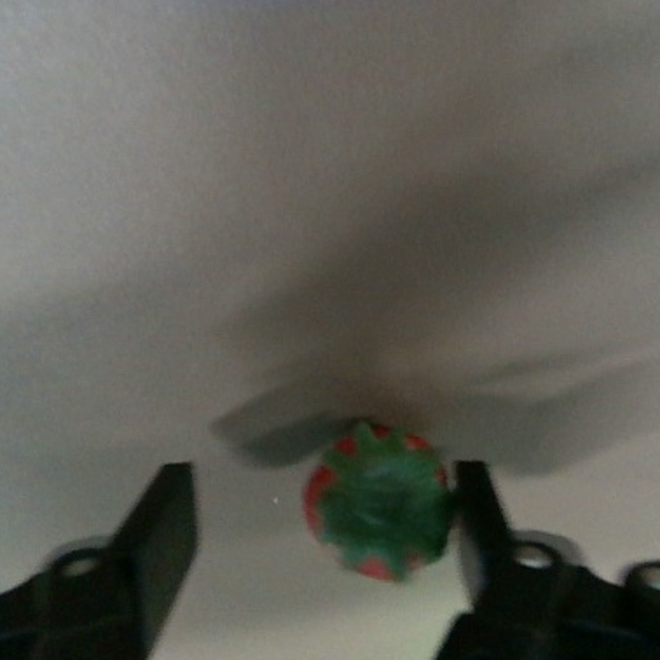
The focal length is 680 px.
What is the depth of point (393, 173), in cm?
11.5
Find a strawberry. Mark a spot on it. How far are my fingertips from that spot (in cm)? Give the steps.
Where the fingertips would meet: at (324, 489), depth: about 16.4 cm
Strawberry: at (378, 503), depth: about 14.0 cm
Ahead = object depth - fingertip depth = 14.0 - 16.4 = -2.4 cm
Right of the fingertips: about 1.3 cm
Down from the fingertips: about -0.6 cm
Distance = sqrt(ahead^2 + right^2 + down^2) = sqrt((-2.4)^2 + 1.3^2 + (-0.6)^2) = 2.8 cm
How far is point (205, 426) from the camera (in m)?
0.155
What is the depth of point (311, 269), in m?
0.128
